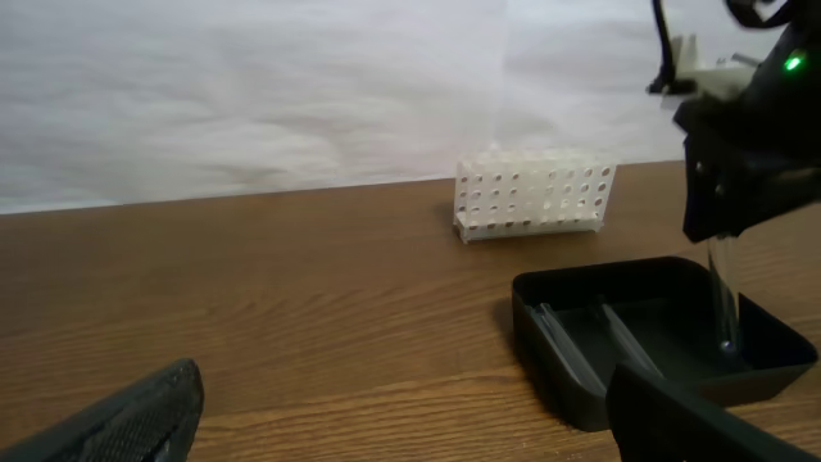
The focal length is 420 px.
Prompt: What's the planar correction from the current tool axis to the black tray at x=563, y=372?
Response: Right: 104mm; down: 133mm.

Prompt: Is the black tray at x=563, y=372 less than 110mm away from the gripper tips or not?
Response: No.

